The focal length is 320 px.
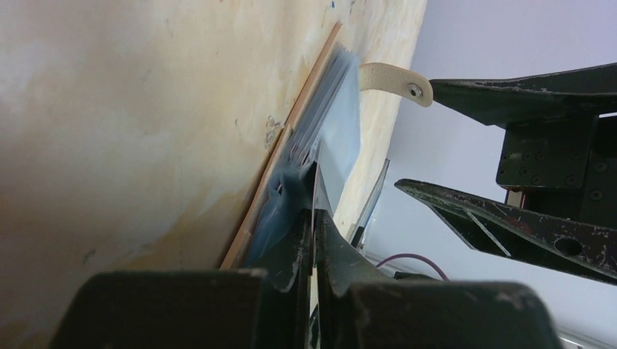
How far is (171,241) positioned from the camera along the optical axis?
3.12 inches

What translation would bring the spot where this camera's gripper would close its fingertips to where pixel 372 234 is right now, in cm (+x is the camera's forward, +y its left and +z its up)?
(65.8, -15.0, -13.4)

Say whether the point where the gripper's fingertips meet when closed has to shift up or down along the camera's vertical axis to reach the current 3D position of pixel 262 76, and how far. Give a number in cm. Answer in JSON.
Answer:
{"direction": "up", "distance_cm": 4.9}

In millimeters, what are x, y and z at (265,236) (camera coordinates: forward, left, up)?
(118, 18, -23)

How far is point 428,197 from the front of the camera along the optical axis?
0.173 m

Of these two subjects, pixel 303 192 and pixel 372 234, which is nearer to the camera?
pixel 303 192

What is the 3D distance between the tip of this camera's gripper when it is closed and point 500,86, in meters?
0.117

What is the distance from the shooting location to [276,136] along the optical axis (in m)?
0.119

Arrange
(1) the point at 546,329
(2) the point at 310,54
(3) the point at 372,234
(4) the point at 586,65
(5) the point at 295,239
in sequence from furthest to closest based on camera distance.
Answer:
(3) the point at 372,234
(4) the point at 586,65
(2) the point at 310,54
(5) the point at 295,239
(1) the point at 546,329

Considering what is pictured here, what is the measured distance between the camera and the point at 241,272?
1.35 inches

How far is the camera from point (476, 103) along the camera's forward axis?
18.0 centimetres

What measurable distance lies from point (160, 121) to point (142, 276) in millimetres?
40

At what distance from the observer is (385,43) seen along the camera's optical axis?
0.262 m

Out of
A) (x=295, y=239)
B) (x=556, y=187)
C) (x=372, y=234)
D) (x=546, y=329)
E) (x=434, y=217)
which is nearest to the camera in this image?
(x=546, y=329)

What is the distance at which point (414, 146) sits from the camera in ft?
2.124

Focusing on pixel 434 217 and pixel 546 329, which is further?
pixel 434 217

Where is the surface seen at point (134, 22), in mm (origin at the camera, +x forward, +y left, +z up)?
(52, 30, 26)

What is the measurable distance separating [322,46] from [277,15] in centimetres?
4.5

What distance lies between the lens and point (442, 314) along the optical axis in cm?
3.1

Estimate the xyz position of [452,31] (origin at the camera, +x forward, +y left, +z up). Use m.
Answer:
(0.518, -0.231, 0.238)

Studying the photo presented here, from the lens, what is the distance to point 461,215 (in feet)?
0.620

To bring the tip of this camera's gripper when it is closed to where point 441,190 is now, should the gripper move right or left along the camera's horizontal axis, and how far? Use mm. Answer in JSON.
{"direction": "right", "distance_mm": 65}

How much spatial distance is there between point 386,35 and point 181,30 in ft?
0.734

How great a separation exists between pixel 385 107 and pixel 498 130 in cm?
31.0

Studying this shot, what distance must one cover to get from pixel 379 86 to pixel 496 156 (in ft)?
1.668

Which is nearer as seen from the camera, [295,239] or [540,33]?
[295,239]

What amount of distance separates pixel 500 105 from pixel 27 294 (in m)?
0.205
